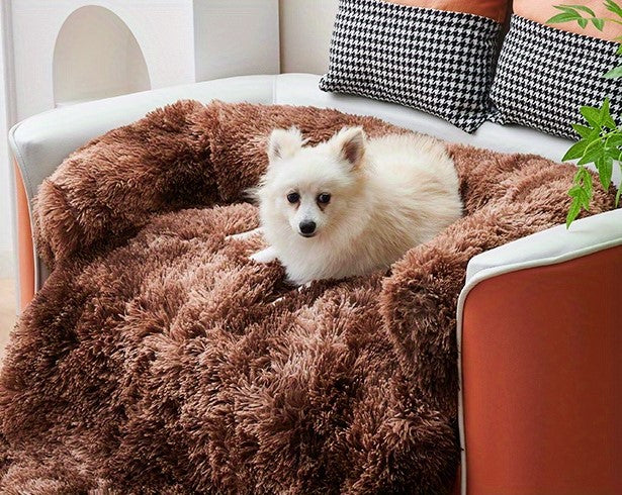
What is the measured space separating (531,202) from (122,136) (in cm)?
99

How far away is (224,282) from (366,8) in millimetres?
958

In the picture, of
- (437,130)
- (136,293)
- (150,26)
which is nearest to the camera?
(136,293)

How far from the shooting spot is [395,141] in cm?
202

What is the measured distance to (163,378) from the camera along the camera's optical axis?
1603mm

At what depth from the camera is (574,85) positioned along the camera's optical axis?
1914 mm

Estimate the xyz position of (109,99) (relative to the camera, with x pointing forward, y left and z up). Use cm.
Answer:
(240, 51, 37)

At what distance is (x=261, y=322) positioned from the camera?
5.31ft

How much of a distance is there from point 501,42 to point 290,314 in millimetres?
1027

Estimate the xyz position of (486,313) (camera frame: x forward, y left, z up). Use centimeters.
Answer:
(132, -24, -9)

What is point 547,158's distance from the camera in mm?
2014

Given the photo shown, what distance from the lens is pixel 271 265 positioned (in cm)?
181

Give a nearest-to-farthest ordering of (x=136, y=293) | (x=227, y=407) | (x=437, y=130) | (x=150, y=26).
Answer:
1. (x=227, y=407)
2. (x=136, y=293)
3. (x=437, y=130)
4. (x=150, y=26)

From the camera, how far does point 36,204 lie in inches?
81.7

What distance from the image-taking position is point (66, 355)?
5.98ft

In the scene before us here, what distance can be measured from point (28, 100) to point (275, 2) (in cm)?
91

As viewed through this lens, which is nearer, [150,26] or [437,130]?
[437,130]

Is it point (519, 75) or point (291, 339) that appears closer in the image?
point (291, 339)

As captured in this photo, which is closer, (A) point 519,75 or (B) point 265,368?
(B) point 265,368

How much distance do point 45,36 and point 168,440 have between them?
187 centimetres

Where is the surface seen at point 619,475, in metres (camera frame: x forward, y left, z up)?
(1.44, -0.47, -0.34)

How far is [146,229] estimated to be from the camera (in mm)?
2031

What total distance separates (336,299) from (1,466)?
2.41ft
